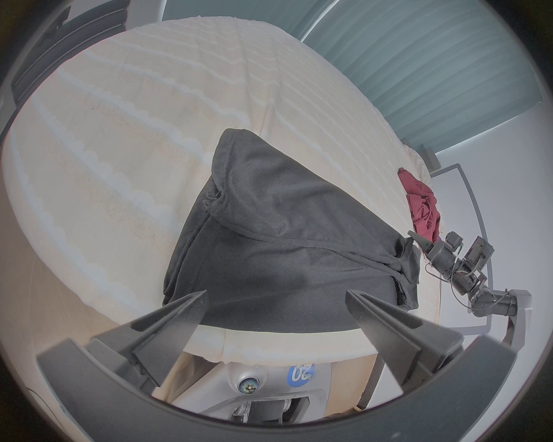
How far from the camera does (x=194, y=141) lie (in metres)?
0.138

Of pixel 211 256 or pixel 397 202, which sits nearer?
pixel 211 256

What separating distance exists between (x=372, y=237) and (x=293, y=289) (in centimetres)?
19.5

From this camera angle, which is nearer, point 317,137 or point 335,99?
point 317,137

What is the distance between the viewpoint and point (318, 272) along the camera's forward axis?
0.559 ft

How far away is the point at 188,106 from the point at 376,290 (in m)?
0.408

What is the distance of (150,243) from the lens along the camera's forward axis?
100 mm

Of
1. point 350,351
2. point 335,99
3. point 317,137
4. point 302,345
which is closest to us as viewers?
point 302,345

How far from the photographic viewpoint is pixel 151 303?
8.9 cm

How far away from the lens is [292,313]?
0.455 feet

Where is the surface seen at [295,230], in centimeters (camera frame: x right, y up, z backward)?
(2.1, -1.1, -16.0)

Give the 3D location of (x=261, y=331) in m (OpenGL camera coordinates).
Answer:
(-0.013, -0.106, -0.122)

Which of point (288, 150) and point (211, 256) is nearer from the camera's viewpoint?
point (211, 256)

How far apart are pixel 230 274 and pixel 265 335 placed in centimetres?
7.4

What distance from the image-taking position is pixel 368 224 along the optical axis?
0.815ft

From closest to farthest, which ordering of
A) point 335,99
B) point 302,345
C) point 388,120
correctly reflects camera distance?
point 302,345 < point 335,99 < point 388,120

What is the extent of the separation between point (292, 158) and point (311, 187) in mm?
45

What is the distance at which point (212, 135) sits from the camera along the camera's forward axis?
149 mm

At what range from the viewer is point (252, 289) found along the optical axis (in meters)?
0.127

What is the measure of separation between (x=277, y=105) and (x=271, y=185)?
6.71 inches

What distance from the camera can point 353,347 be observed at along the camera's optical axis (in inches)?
7.17

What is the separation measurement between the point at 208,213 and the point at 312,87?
0.457m

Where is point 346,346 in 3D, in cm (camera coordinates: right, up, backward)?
(10.8, -19.3, -17.4)
